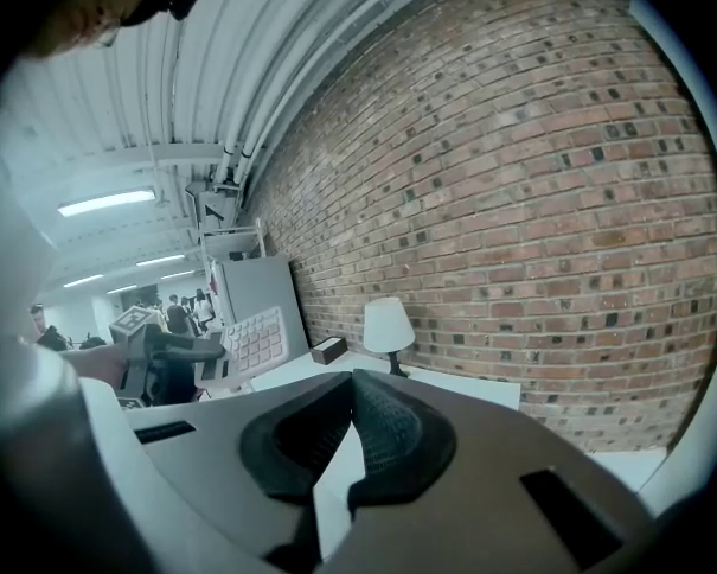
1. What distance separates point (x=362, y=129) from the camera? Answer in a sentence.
Point (x=362, y=129) appears at a camera distance of 69.4 centimetres.
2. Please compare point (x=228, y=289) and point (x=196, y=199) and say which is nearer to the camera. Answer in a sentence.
Checking point (x=228, y=289) against point (x=196, y=199), the one with less depth is point (x=228, y=289).
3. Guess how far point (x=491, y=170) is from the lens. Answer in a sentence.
Point (x=491, y=170) appears at a camera distance of 42.1 centimetres.
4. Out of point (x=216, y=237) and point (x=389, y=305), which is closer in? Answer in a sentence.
Of the two, point (x=216, y=237) and point (x=389, y=305), the one nearest the camera is point (x=389, y=305).
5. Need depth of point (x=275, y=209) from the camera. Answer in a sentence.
Point (x=275, y=209) appears at a camera distance of 152.3 centimetres.
